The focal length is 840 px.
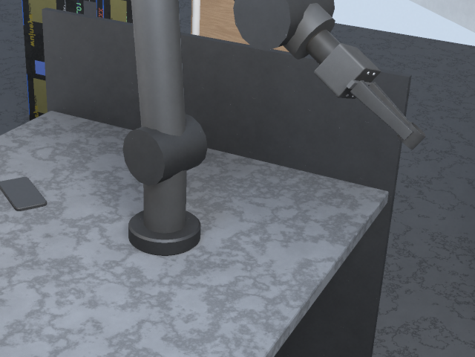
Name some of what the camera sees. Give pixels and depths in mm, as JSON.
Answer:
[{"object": "cap", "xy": [413, 136], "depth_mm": 1217}]

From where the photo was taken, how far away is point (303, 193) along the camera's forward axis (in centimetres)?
187.8

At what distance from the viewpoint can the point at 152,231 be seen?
1.62m

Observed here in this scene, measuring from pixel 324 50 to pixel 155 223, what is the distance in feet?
1.75

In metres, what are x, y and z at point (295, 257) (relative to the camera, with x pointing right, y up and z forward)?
(0.113, -0.153, 1.622)

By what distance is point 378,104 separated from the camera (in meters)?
1.21

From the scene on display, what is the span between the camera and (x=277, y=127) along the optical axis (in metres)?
1.97

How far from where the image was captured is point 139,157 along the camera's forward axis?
60.98 inches

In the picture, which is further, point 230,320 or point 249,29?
point 230,320

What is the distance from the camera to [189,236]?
1612 mm

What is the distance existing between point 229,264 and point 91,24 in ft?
2.70

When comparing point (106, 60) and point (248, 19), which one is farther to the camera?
point (106, 60)

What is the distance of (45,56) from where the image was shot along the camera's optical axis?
2.20 meters

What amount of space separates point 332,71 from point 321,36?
67 mm

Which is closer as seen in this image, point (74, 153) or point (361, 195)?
point (361, 195)

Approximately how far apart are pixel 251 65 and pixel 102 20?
41.3cm

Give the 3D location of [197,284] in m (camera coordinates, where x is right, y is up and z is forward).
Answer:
(-0.073, -0.192, 1.521)

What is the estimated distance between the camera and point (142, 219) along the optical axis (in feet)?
5.44
